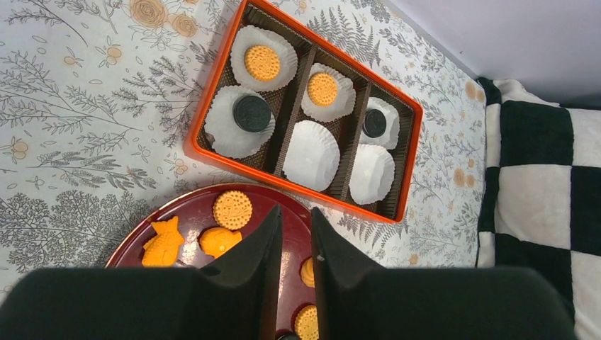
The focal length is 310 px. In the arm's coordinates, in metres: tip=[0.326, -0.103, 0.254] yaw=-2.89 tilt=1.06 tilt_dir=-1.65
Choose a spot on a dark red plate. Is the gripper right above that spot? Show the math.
Dark red plate: pixel (191, 205)
Spot straight below the gripper: (196, 205)
Gap right in the image ≈ -0.006 m
Gap up in the image ≈ 0.001 m
Image right, in the arm's axes = (cos(yaw), sin(yaw)) = (cos(-2.89), sin(-2.89)) = (-0.969, -0.249)
Image up, in the arm's axes = (-sin(yaw), cos(yaw)) = (0.249, -0.969)
Move = gap right × image right + gap up × image up = -0.006 × (-0.969, -0.249) + 0.001 × (0.249, -0.969) = (0.006, 0.001) m
Goal = tip + move = (0.326, -0.103) + (0.006, 0.001) = (0.332, -0.102) m
Length of the move = √(0.006² + 0.001²) = 0.006 m
Lined up (within 0.02 m)? 0.006 < 0.02, so yes
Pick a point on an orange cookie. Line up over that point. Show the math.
Orange cookie: pixel (232, 207)
Spot straight below the gripper: (196, 205)
Gap right in the image ≈ 0.042 m
Gap up in the image ≈ -0.001 m
Image right, in the arm's axes = (cos(yaw), sin(yaw)) = (cos(-2.89), sin(-2.89)) = (-0.969, -0.249)
Image up, in the arm's axes = (-sin(yaw), cos(yaw)) = (0.249, -0.969)
Move = gap right × image right + gap up × image up = 0.042 × (-0.969, -0.249) + (-0.001) × (0.249, -0.969) = (-0.041, -0.009) m
Goal = tip + move = (0.326, -0.103) + (-0.041, -0.009) = (0.285, -0.112) m
Length of the move = √((-0.041)² + (-0.009)²) = 0.042 m
Lined up to begin with (within 0.02 m)? 0.042 ≥ 0.02, so no
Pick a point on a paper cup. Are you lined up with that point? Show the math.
Paper cup: pixel (312, 161)
Spot straight below the gripper: (196, 205)
Gap right in the image ≈ 0.158 m
Gap up in the image ≈ 0.064 m
Image right, in the arm's axes = (cos(yaw), sin(yaw)) = (cos(-2.89), sin(-2.89)) = (-0.969, -0.249)
Image up, in the arm's axes = (-sin(yaw), cos(yaw)) = (0.249, -0.969)
Move = gap right × image right + gap up × image up = 0.158 × (-0.969, -0.249) + 0.064 × (0.249, -0.969) = (-0.137, -0.101) m
Goal = tip + move = (0.326, -0.103) + (-0.137, -0.101) = (0.189, -0.204) m
Length of the move = √((-0.137)² + (-0.101)²) = 0.170 m
Lined up (within 0.02 m)? 0.170 ≥ 0.02, so no
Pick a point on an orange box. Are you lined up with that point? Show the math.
Orange box: pixel (286, 102)
Spot straight below the gripper: (196, 205)
Gap right in the image ≈ 0.109 m
Gap up in the image ≈ 0.137 m
Image right, in the arm's axes = (cos(yaw), sin(yaw)) = (cos(-2.89), sin(-2.89)) = (-0.969, -0.249)
Image up, in the arm's axes = (-sin(yaw), cos(yaw)) = (0.249, -0.969)
Move = gap right × image right + gap up × image up = 0.109 × (-0.969, -0.249) + 0.137 × (0.249, -0.969) = (-0.072, -0.160) m
Goal = tip + move = (0.326, -0.103) + (-0.072, -0.160) = (0.254, -0.263) m
Length of the move = √((-0.072)² + (-0.160)²) = 0.175 m
Lined up (within 0.02 m)? 0.175 ≥ 0.02, so no
